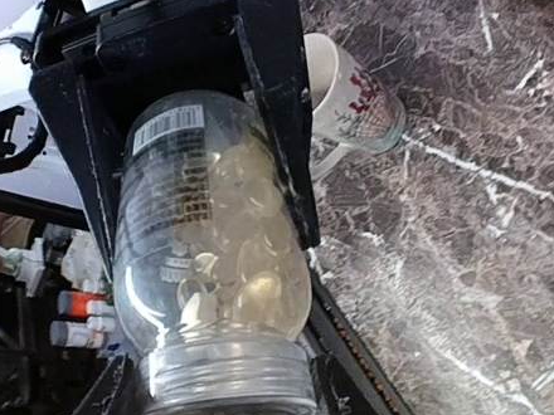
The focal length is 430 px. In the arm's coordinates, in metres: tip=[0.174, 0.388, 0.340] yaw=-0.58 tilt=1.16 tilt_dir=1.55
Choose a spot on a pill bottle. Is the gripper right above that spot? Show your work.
Pill bottle: pixel (210, 296)
Where the gripper would land: (530, 324)
Error right in the picture ≈ 0.012 m, after correcting for the viewing angle (in raw pixels, the point is left of the landing spot)
Error up in the picture ≈ 0.018 m
Picture right, in the arm's axes = (cos(yaw), sin(yaw)) = (cos(-0.58), sin(-0.58)) = (0.836, -0.548)
Picture up, in the arm's axes = (-sin(yaw), cos(yaw)) = (0.548, 0.836)
Move = error right × picture right + error up × picture up = 0.012 × (0.836, -0.548) + 0.018 × (0.548, 0.836) = (0.020, 0.008) m
Goal = tip + move = (0.174, 0.388) + (0.020, 0.008) = (0.194, 0.396) m
Length of the move = √(0.020² + 0.008²) = 0.022 m
Lined up (within 0.02 m)? 0.022 ≥ 0.02, so no
